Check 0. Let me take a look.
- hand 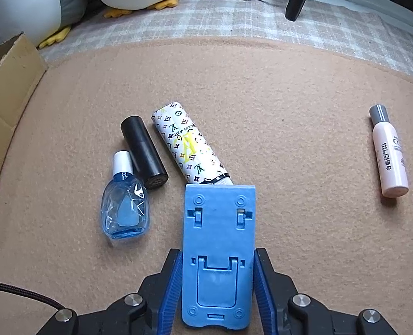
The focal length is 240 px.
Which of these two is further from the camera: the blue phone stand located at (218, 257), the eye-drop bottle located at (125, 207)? The eye-drop bottle
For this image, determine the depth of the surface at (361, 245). 0.120 metres
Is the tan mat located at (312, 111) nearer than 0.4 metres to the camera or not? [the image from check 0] Yes
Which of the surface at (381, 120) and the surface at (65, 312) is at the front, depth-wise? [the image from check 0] The surface at (65, 312)
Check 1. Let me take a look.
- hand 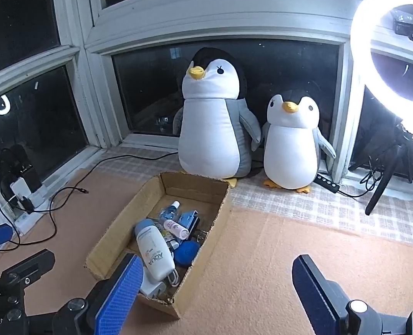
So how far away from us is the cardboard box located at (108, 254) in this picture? 0.373 metres
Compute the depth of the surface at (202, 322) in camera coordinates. 0.289 metres
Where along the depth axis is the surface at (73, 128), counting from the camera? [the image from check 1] 0.711 metres
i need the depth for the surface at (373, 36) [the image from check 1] 0.305 metres
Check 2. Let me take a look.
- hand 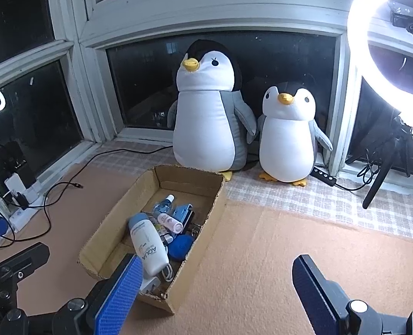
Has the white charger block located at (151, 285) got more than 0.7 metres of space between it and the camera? No
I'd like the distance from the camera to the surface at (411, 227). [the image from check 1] 0.361 metres
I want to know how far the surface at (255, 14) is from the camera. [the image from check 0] 0.235 metres
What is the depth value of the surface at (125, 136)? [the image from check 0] 0.157 metres
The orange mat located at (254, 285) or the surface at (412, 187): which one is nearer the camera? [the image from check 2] The orange mat located at (254, 285)
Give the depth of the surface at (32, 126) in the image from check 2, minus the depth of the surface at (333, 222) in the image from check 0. 0.444 metres
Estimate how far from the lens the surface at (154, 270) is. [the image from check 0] 0.128 metres
